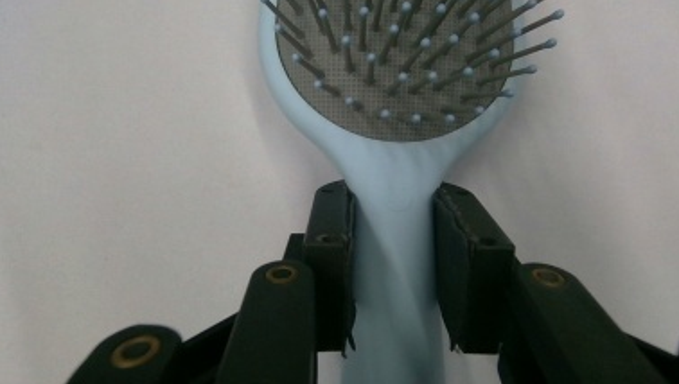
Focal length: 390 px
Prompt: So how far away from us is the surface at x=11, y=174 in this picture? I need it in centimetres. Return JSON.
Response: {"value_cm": 11.9}

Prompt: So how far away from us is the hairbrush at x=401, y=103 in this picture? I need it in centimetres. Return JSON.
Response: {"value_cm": 8.3}

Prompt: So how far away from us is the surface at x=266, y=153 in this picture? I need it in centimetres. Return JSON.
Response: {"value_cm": 11.8}

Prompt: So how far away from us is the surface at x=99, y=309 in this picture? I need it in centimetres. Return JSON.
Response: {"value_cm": 11.6}

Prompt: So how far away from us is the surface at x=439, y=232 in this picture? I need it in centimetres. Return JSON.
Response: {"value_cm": 8.3}

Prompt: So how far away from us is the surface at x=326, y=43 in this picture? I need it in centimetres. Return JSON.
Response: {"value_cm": 8.3}

